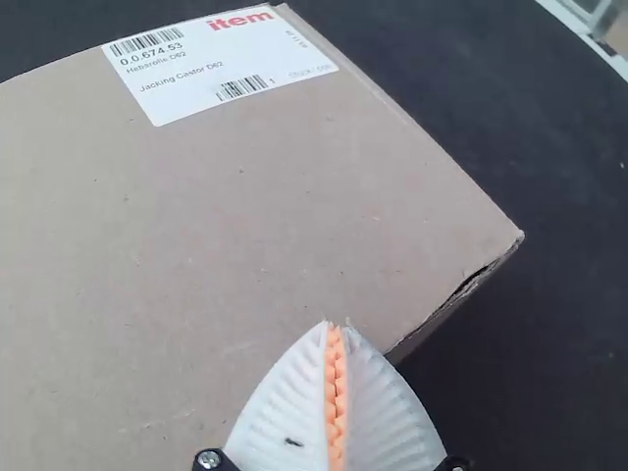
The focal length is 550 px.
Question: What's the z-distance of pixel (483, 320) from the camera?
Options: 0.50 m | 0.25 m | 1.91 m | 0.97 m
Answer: 0.25 m

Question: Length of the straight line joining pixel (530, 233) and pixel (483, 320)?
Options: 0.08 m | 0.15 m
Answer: 0.08 m

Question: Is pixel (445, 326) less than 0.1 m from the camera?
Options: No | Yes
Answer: No

